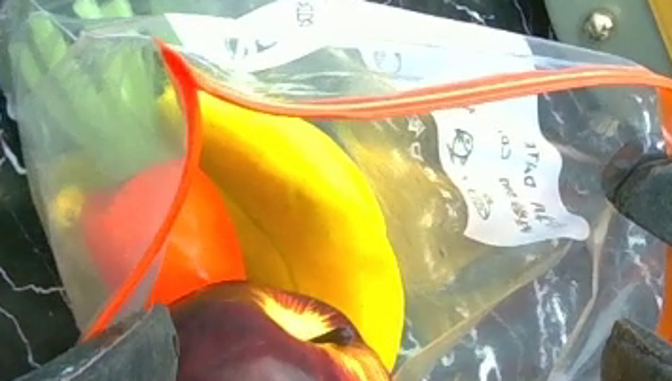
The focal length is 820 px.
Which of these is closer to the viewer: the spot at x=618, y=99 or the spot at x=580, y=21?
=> spot at x=618, y=99
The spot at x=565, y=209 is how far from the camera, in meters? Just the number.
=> 0.186
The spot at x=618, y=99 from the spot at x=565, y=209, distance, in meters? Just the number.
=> 0.030
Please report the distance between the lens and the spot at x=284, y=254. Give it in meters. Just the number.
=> 0.214
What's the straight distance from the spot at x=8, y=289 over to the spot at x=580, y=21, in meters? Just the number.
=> 0.411
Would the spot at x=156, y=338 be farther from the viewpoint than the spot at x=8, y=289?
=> No.
